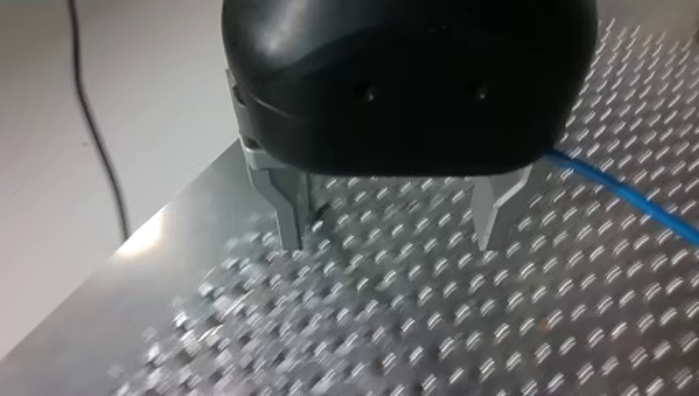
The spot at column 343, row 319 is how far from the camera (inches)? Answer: roughly 9.7 inches
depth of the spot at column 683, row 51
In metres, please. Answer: roughly 0.397 metres
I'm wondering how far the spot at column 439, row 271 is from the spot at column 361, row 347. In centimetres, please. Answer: roughly 5.9 centimetres
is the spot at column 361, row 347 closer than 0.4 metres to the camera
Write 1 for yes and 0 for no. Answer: 1
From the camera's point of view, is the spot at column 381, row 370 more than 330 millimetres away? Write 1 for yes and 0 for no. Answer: 0
